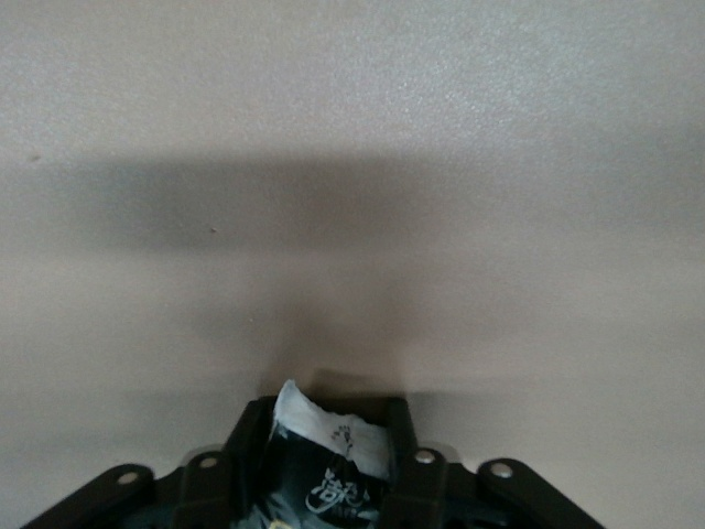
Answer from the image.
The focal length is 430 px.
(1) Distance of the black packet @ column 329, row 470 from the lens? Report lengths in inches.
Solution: 4.9 inches
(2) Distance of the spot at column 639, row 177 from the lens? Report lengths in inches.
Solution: 4.7 inches
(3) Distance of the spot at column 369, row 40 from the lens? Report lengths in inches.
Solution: 4.4 inches
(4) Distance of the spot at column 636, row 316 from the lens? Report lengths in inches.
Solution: 5.2 inches
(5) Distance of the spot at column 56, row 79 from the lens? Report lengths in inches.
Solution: 4.7 inches
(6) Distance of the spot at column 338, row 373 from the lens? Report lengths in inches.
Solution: 5.6 inches
